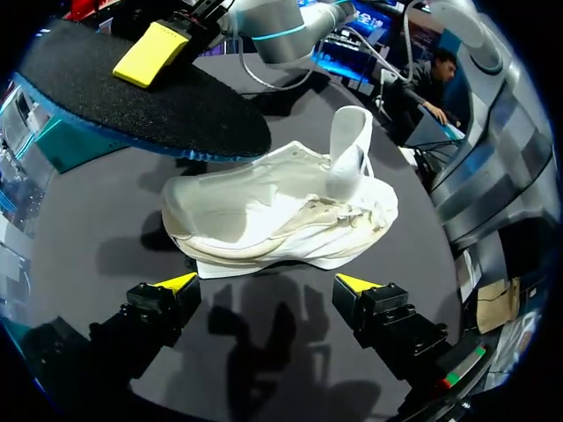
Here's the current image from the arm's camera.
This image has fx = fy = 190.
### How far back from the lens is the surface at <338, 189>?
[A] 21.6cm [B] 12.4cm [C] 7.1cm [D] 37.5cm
[B] 12.4cm

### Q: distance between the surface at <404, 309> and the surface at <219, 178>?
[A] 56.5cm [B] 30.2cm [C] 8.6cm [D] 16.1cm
[D] 16.1cm

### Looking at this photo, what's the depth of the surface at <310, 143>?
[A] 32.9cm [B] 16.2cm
[A] 32.9cm

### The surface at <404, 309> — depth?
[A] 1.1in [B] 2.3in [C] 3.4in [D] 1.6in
[B] 2.3in

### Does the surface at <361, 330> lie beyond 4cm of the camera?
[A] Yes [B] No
[A] Yes

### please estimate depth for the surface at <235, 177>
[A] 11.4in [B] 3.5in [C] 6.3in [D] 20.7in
[C] 6.3in

